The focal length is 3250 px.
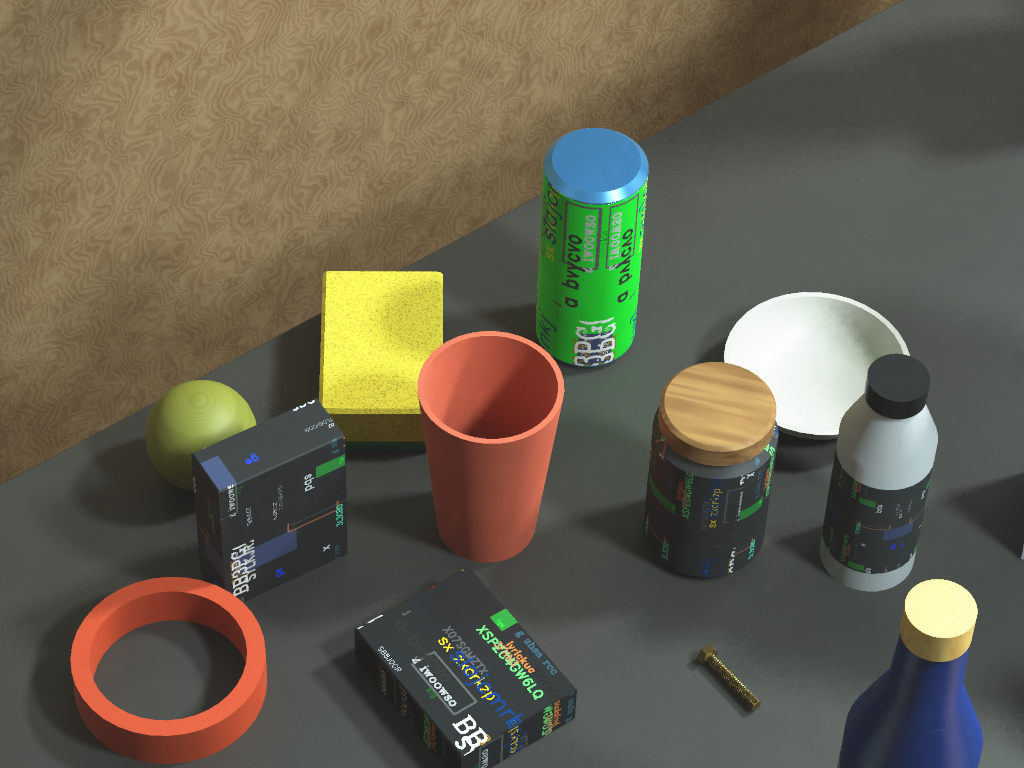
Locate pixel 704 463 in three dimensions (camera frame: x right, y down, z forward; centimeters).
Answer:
(9.3, 3.8, 156.6)

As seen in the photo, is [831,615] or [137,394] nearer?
[831,615]

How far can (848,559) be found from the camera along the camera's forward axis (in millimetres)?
1621

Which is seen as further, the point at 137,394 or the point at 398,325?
the point at 137,394

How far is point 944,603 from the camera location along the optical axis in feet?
4.412

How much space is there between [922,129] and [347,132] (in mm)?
451

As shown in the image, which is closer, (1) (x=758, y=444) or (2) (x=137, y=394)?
(1) (x=758, y=444)

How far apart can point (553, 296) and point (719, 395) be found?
145 mm

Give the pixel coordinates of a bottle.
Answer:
[880,478]

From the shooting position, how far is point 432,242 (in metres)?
2.286

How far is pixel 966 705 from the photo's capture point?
138.8cm

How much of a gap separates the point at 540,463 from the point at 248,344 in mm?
671

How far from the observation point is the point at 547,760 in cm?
156.5

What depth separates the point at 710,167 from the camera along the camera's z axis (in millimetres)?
1823

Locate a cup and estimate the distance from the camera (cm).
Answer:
[482, 472], 157.2 cm

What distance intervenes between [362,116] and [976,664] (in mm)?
700

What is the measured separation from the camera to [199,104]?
79.77 inches

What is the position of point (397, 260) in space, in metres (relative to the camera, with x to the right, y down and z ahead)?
(-0.080, -0.086, 2.273)

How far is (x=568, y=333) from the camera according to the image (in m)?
1.703
